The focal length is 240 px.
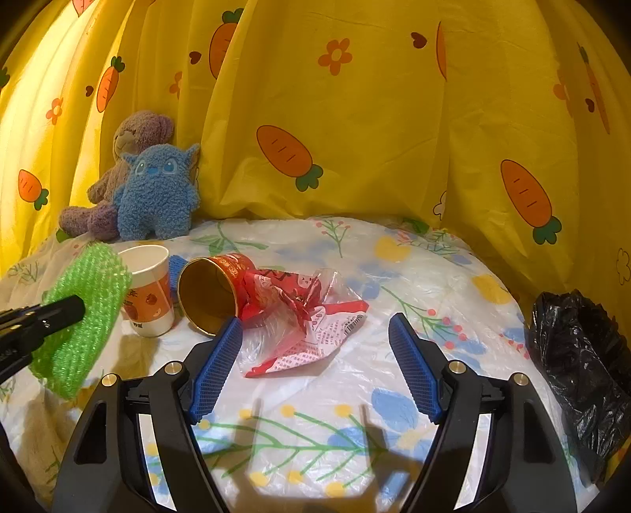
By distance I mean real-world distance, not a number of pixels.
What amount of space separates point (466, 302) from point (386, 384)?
7.26 inches

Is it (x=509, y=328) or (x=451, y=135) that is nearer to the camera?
(x=509, y=328)

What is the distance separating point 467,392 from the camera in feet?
0.188

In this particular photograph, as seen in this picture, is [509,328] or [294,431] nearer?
[294,431]

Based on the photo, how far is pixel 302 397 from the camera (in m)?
0.175

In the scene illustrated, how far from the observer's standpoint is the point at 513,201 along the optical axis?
1.081 feet

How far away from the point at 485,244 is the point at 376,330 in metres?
0.341

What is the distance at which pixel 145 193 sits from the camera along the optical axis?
0.369 m

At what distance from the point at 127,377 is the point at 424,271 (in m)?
0.399

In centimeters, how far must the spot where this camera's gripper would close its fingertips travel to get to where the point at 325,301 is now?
13.7

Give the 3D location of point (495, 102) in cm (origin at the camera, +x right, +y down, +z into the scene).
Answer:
(32.4, -27.8, 27.5)

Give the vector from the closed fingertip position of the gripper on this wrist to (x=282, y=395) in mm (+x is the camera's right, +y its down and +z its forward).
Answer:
(-26, 75, 46)

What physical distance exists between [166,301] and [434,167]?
44.9 centimetres

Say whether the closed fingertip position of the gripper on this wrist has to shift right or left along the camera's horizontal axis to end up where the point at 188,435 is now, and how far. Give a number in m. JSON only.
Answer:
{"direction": "left", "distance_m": 0.035}

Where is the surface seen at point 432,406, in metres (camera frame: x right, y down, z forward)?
(0.038, 0.047, 0.061)

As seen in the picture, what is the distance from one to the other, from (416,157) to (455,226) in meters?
0.180

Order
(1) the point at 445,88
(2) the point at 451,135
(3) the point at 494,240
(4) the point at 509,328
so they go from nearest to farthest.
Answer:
1. (4) the point at 509,328
2. (1) the point at 445,88
3. (2) the point at 451,135
4. (3) the point at 494,240

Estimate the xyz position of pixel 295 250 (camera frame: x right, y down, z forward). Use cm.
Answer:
(-2.9, -1.3, 39.9)

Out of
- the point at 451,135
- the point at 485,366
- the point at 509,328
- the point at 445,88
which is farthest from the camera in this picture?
the point at 451,135

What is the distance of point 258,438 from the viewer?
137 mm

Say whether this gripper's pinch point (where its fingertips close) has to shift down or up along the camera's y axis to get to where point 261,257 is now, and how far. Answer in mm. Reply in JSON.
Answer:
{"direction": "up", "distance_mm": 39}

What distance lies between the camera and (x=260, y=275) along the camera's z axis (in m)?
0.216

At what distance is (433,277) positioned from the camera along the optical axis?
13.04 inches

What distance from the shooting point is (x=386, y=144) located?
1.204 feet

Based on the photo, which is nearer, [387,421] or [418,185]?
[387,421]

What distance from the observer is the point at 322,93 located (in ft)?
1.268

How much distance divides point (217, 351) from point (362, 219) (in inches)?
17.15
